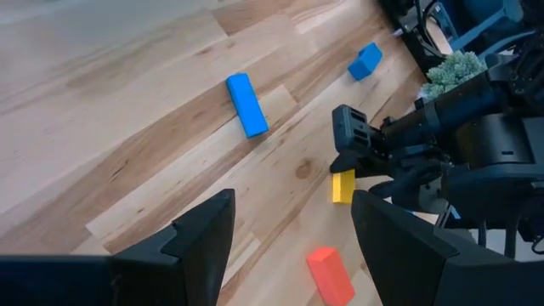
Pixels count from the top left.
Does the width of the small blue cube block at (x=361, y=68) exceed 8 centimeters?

nope

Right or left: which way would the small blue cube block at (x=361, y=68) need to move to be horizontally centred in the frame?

left

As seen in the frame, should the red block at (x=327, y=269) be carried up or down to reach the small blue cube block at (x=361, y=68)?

up

